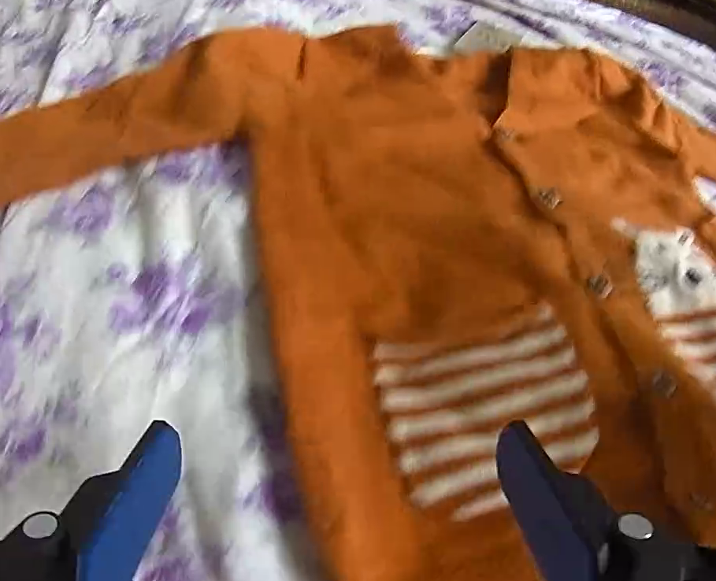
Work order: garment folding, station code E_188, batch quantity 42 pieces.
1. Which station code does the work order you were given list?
The work order lists station code E_188.
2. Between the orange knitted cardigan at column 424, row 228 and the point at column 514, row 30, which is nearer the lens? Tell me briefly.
The orange knitted cardigan at column 424, row 228, I think.
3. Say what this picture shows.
An orange cardigan with striped patches and an animal face lies on purple-flowered fabric beneath my open gripper.
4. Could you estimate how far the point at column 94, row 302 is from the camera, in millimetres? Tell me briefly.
Roughly 181 millimeters from the viewpoint.
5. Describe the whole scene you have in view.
An orange button-up cardigan is spread out on a white cloth with purple flowers. It has a striped patch on one side and a white animal face above more stripes on the other. My two gripper fingers, dark with blue inner sides, reach in from the bottom of the view.
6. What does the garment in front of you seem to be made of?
Soft knitted fabric
